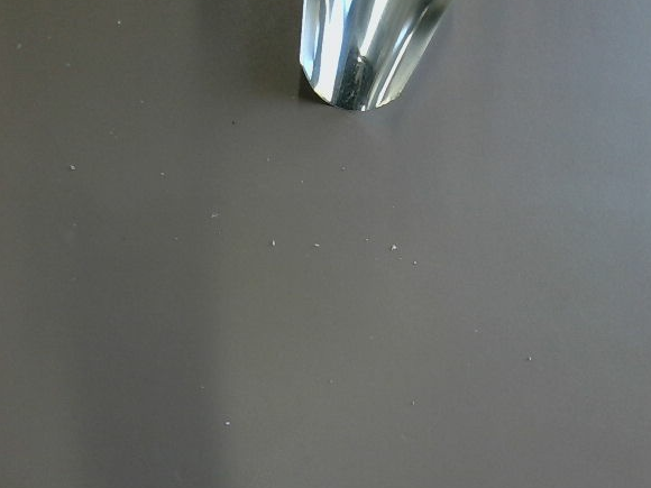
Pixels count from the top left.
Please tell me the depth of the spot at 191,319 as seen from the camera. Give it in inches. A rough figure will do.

Approximately 13 in.

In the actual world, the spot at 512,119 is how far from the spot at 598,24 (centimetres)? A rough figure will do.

Roughly 9 cm in a straight line.

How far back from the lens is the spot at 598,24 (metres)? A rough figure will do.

About 0.36 m from the camera.

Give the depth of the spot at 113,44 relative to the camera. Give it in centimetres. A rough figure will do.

Close to 34 cm.

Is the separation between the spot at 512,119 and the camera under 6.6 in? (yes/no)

No

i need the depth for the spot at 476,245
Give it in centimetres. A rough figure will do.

I'd say 36 cm.

